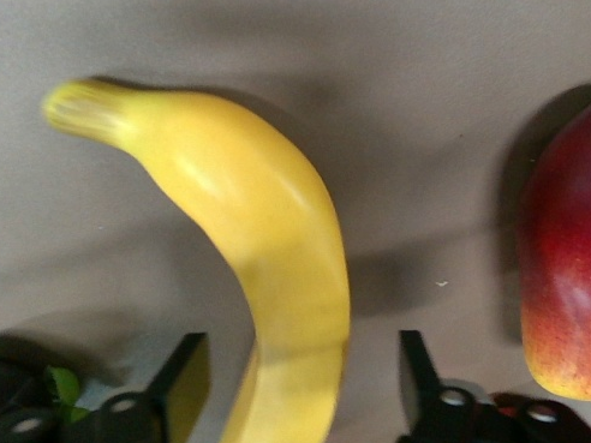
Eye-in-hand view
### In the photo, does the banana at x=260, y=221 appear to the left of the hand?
Yes

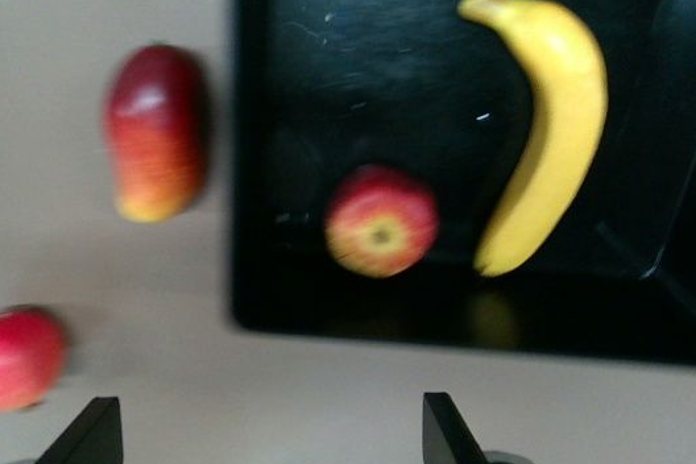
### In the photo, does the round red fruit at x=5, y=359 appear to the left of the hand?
Yes

